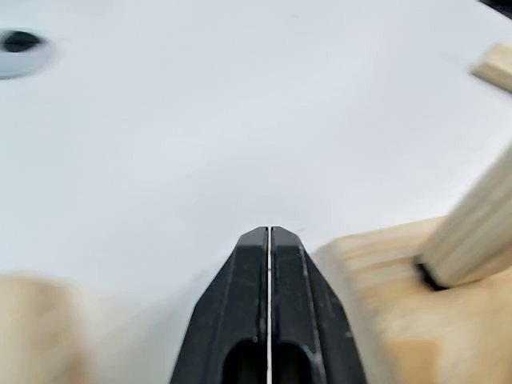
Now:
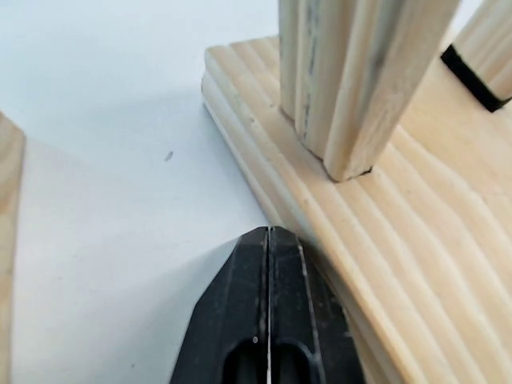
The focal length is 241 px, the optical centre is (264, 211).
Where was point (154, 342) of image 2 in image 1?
out of view
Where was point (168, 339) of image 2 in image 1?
out of view
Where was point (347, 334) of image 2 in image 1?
on the gripper
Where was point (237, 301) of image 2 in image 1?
on the gripper
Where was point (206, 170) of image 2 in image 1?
hidden
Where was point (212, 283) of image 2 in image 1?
on the gripper
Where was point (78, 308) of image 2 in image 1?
out of view
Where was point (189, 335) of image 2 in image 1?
on the gripper
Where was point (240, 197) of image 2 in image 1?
hidden
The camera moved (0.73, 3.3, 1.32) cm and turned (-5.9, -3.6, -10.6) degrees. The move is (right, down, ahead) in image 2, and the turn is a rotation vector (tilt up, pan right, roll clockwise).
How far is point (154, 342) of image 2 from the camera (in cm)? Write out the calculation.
Same point in image 1: out of view, so can't triangulate
Estimated depth ≈ 7.9 cm
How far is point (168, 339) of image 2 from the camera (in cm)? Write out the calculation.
Same point in image 1: out of view, so can't triangulate
Estimated depth ≈ 8.1 cm
